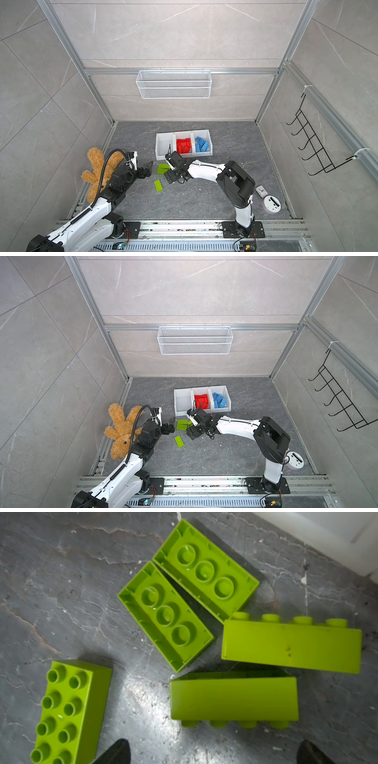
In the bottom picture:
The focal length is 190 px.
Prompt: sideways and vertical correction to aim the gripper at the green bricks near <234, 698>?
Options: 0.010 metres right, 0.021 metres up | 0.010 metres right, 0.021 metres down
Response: 0.010 metres right, 0.021 metres up

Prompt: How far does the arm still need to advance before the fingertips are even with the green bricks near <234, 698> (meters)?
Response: 0.010 metres

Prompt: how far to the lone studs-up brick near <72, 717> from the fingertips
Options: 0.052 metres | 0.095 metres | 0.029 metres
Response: 0.095 metres

